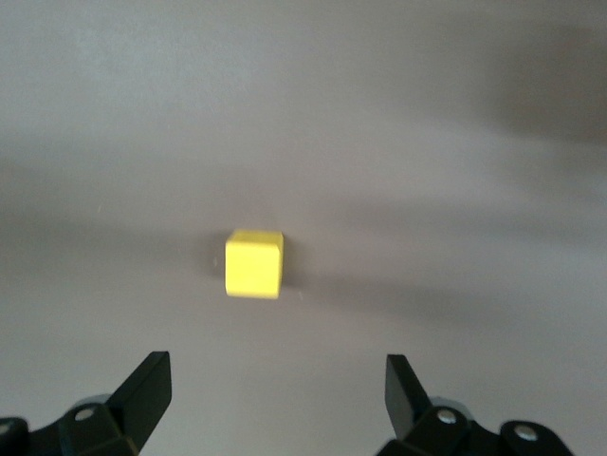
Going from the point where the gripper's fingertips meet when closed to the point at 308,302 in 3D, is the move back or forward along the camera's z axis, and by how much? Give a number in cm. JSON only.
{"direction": "forward", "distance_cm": 23.6}

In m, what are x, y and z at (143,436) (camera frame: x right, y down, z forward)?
(-0.056, 0.072, 0.126)

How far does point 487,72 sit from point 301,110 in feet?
0.577

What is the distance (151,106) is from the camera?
347mm

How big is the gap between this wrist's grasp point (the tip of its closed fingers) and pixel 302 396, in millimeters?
301

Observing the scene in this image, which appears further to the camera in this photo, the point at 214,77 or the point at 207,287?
the point at 207,287

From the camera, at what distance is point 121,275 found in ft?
1.288

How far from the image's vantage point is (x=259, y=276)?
0.337 m

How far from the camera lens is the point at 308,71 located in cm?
33.8

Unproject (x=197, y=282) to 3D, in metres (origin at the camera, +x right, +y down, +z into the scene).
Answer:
(-0.116, 0.057, 0.394)

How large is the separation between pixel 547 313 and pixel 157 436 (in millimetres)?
480

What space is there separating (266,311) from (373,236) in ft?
0.465

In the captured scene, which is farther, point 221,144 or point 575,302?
point 575,302

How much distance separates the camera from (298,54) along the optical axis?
335 mm

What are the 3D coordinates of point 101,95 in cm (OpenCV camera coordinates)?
(-19.3, -12.7, 34.5)

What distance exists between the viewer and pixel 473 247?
1.252 feet

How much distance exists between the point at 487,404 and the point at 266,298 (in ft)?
0.959

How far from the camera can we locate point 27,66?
338mm

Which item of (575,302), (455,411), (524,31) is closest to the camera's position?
(455,411)

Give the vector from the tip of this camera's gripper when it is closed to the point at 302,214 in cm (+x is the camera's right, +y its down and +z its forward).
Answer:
(0.7, -7.5, 21.0)

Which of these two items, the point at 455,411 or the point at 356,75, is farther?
the point at 356,75

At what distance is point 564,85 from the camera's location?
13.37 inches

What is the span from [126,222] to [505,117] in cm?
38.9

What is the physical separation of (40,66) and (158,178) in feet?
0.475

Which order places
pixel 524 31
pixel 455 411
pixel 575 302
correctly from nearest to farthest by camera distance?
1. pixel 455 411
2. pixel 524 31
3. pixel 575 302

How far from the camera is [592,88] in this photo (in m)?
0.340

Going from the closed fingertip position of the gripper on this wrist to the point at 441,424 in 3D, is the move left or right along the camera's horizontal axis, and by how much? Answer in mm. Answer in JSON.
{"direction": "right", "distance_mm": 48}
